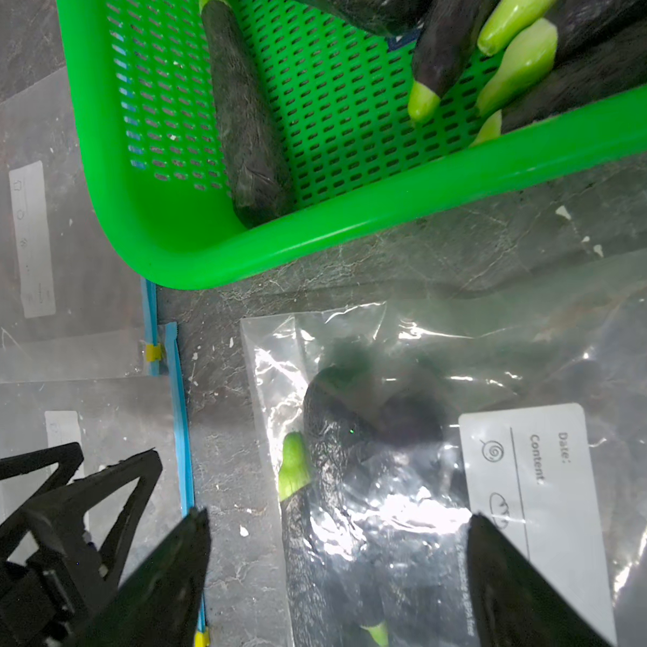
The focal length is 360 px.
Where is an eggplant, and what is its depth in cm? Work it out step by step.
Location: (250, 140)
Opposite edges: (215, 115), (268, 105)
Size in pixels = √((268 - 215)² + (115 - 105)²) = 54 px
Actual size ≈ 3.3 cm
Distance from the camera = focal length × actual size / size in pixels = 360 × 3.3 / 54 = 22.0 cm
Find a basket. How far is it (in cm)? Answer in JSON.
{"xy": [135, 122], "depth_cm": 19.0}
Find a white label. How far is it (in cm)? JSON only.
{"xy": [527, 452], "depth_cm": 16.6}
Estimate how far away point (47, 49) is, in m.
0.34
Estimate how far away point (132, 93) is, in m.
0.19
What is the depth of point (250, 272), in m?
0.15
